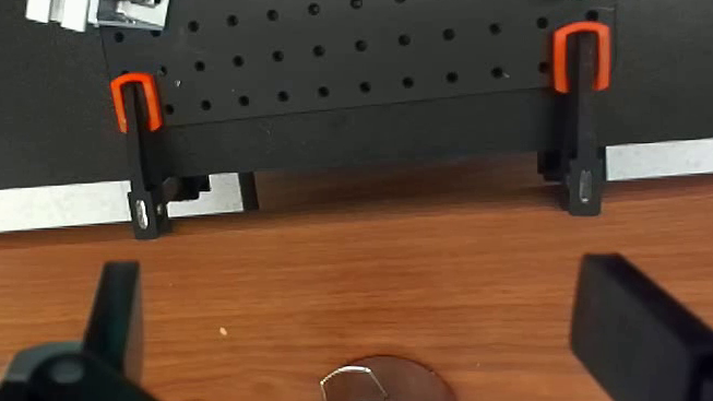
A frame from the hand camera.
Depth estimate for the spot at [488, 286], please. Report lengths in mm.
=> 525 millimetres
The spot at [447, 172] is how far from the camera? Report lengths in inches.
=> 22.1 inches
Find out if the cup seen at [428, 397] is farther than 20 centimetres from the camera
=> Yes
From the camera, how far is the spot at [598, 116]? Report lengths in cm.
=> 50.9 centimetres
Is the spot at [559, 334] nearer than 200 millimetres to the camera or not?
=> No
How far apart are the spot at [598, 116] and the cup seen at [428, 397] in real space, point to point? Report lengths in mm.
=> 198 millimetres
